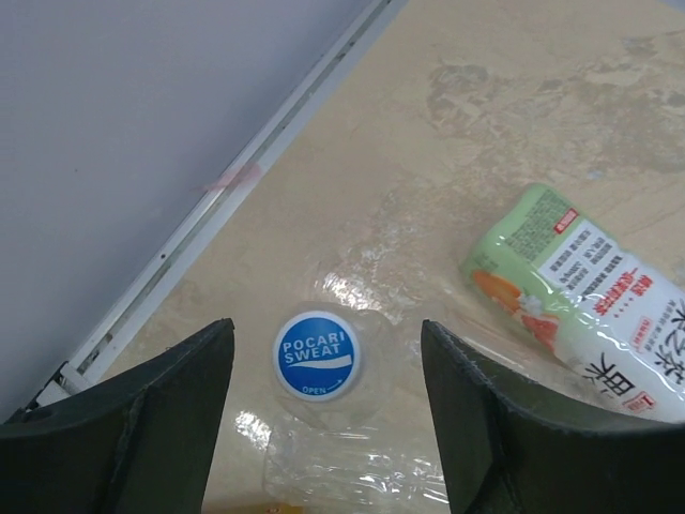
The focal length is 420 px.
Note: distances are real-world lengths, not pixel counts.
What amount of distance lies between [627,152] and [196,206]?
40.7 cm

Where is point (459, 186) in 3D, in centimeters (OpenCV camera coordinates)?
(9.9, -6.6, 37.2)

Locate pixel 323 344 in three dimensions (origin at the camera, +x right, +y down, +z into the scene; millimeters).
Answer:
(-8, 27, 132)

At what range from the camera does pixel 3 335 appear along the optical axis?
320 millimetres

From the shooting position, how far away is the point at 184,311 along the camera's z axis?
359 millimetres

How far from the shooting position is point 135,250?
0.388 m

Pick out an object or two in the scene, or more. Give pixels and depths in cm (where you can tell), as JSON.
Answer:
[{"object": "blue cap", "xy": [317, 354], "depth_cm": 13.2}, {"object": "clear crinkled bottle", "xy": [353, 460]}]

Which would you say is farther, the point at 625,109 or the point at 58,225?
the point at 625,109

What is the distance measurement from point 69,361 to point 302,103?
32.9cm

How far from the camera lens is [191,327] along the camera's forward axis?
354 millimetres

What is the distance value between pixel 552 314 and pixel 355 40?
0.340 meters

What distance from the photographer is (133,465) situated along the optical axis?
0.079 m

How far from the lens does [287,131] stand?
407 mm

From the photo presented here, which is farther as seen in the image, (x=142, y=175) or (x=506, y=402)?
(x=142, y=175)

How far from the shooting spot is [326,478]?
303 millimetres

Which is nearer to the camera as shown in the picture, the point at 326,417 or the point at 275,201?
the point at 326,417

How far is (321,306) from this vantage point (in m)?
0.350

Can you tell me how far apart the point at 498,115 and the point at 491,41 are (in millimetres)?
85
